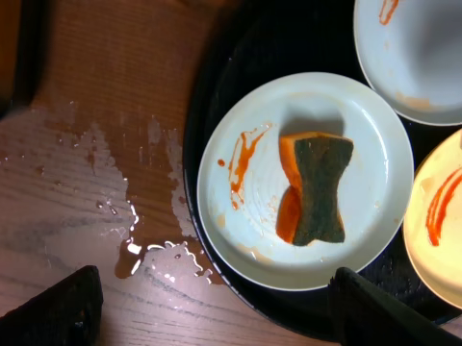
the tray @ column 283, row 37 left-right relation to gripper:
right
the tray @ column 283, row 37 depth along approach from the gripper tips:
8.0 inches
